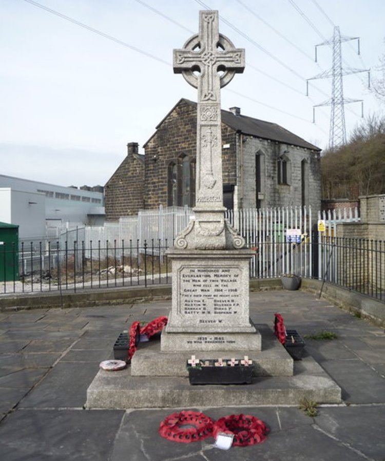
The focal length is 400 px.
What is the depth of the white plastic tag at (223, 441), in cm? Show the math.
Endpoints: (215, 439), (232, 443)
True size ≈ 14.9 cm
Size in pixels = √((232 - 215)² + (443 - 439)²) = 17 px
Depth = focal length × true size / size in pixels = 400 × 14.9 / 17 = 350.6 cm
